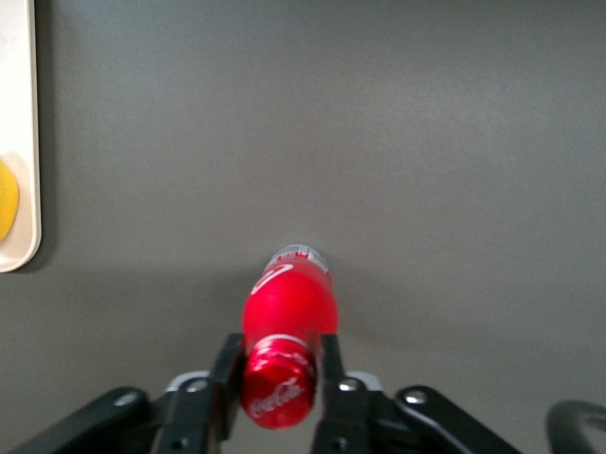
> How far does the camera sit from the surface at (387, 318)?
About 31.4 cm
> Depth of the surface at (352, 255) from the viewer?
About 30.9 cm
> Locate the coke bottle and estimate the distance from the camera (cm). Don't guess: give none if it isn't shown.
(287, 323), 15.7 cm
